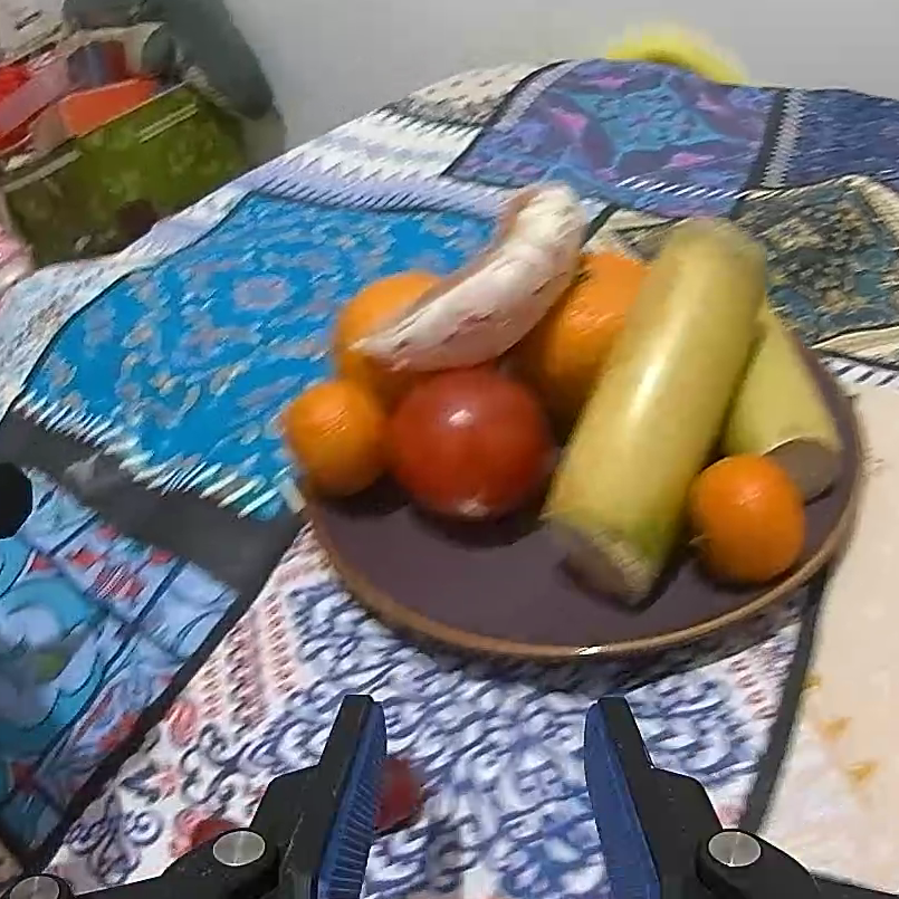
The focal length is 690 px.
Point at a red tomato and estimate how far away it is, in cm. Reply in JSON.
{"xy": [471, 450], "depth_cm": 19.5}
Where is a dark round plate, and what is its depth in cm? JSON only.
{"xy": [471, 585], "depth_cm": 20.4}
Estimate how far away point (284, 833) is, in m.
0.08
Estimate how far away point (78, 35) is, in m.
1.08
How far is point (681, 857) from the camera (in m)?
0.08
